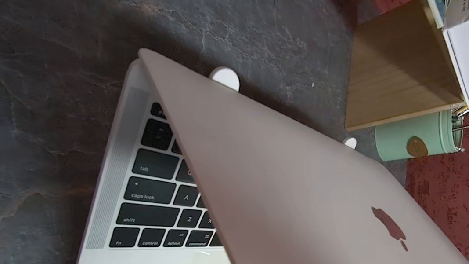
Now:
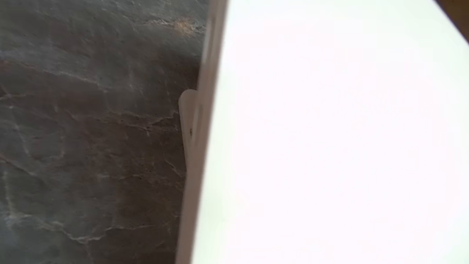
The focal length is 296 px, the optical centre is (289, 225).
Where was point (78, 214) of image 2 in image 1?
[53, 137]
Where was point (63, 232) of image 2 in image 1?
[43, 146]
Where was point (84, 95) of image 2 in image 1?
[65, 58]
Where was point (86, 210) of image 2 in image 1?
[58, 135]
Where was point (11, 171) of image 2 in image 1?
[16, 103]
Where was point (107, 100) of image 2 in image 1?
[80, 63]
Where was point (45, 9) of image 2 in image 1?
out of view
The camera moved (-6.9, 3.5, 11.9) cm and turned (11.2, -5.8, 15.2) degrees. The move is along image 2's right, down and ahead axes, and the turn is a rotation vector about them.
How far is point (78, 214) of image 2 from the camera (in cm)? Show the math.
In image 1: (53, 137)
Lens distortion: small, but non-square pixels can throw off triangulation
Depth by eye ≈ 13.7 cm
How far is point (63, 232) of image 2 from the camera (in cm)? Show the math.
In image 1: (43, 146)
Lens distortion: small, but non-square pixels can throw off triangulation
Depth by eye ≈ 13.1 cm
